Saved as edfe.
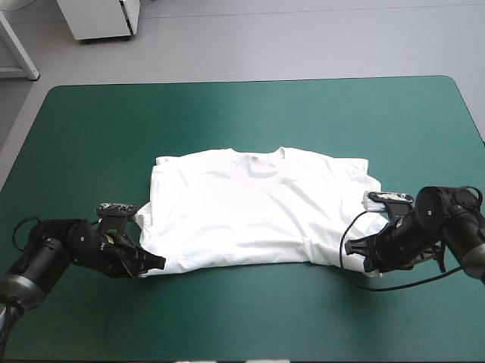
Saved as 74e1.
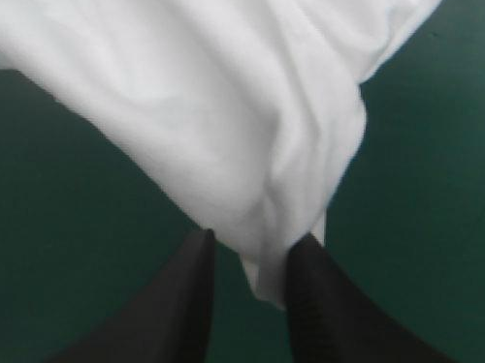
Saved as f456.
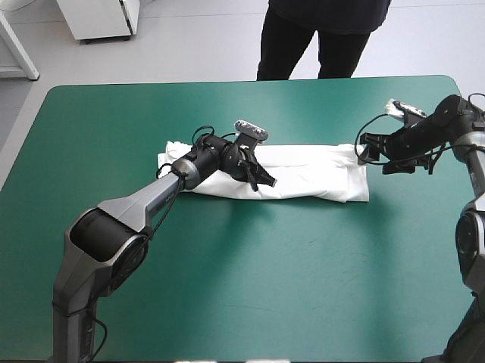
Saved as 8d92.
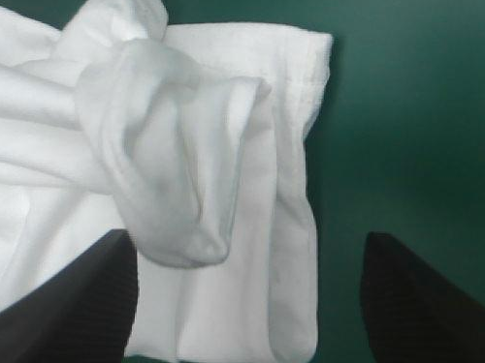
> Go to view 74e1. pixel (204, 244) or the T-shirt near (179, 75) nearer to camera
Pixel (204, 244)
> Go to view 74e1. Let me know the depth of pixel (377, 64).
Roughly 145 mm
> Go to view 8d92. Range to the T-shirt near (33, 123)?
Roughly 169 mm
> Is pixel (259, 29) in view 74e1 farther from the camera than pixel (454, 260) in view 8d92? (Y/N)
N
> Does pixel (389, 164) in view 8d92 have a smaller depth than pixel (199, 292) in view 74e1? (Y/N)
N
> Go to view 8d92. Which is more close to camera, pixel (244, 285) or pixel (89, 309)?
Pixel (89, 309)
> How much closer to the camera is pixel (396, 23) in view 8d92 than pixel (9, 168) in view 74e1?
54 mm
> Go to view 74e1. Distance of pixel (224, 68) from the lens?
Roughly 143 mm
